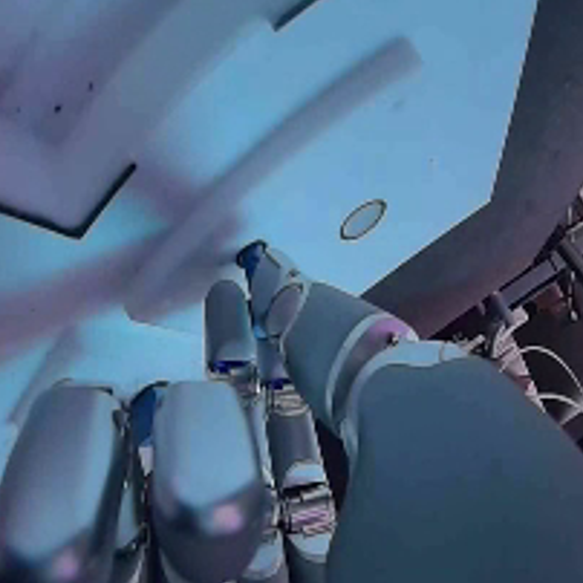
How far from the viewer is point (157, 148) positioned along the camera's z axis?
0.307ft

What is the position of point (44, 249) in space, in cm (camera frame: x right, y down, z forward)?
(-6.5, -1.2, 9.6)

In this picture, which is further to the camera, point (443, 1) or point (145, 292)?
point (145, 292)

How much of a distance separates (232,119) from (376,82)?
4.3cm

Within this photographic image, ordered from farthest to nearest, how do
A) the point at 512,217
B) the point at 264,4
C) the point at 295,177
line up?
the point at 512,217 → the point at 295,177 → the point at 264,4

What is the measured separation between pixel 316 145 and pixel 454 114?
6.4 cm

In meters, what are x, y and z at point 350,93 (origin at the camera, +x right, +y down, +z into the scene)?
(0.015, -0.046, 0.110)

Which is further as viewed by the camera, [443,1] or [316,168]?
[316,168]

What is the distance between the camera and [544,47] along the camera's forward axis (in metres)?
0.135

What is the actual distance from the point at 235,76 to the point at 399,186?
100 mm

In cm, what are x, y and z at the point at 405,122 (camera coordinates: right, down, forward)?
(3.8, -5.0, 13.4)

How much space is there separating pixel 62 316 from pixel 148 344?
1.81 inches

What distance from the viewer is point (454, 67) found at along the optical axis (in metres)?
0.122

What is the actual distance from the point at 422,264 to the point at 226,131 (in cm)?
22.4

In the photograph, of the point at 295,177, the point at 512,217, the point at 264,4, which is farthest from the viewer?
the point at 512,217

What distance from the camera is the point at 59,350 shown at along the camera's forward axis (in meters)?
0.127

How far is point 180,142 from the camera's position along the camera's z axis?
0.096 metres

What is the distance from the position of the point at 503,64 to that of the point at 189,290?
13.4 centimetres

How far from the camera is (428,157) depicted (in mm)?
161

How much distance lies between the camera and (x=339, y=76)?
10.3 centimetres

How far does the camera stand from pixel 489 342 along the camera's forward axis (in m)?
1.263

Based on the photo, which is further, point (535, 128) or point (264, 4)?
point (535, 128)

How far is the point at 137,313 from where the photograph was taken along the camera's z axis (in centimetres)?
13.4
